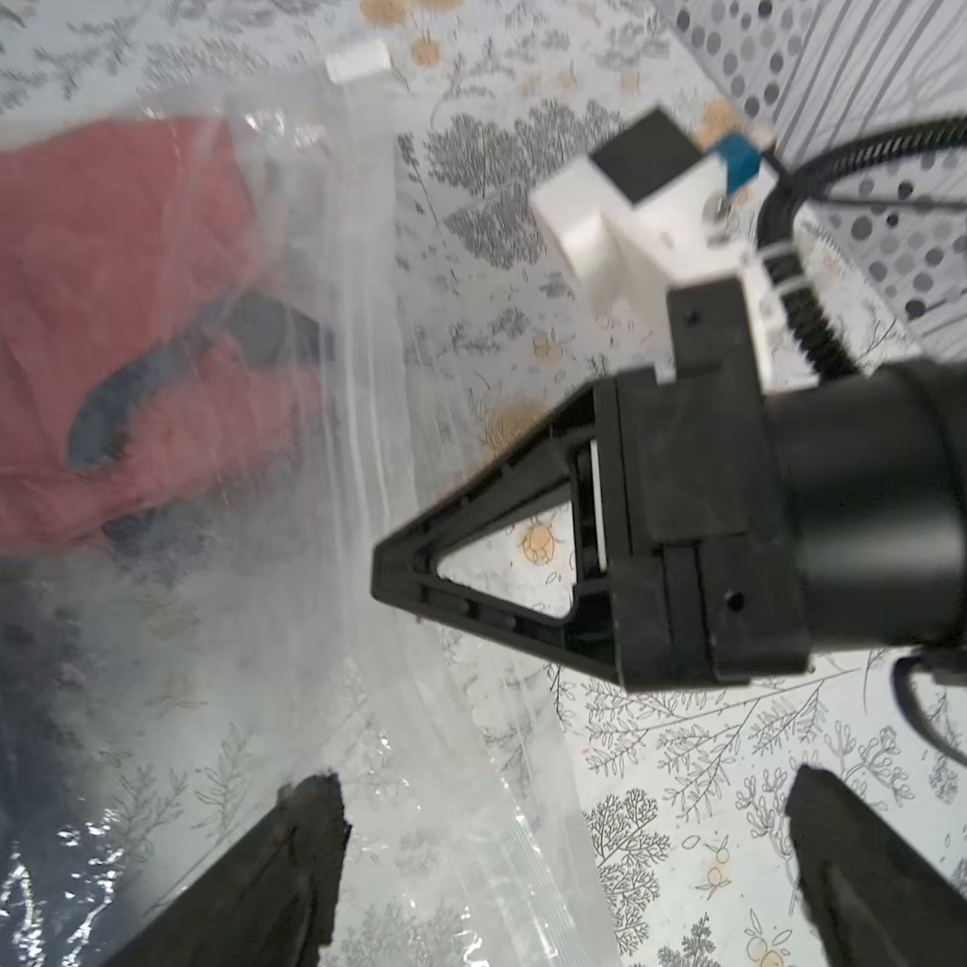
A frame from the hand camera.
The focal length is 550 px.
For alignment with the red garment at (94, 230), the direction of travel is left.
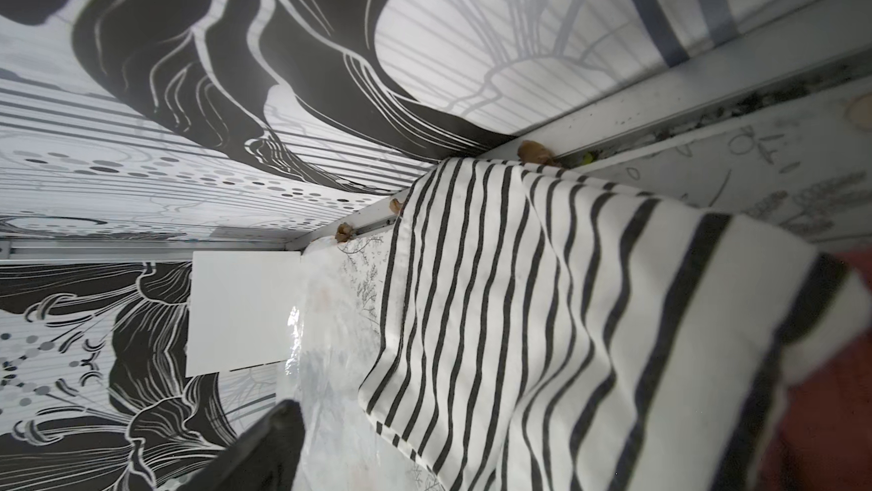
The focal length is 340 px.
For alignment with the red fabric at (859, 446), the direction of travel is right.
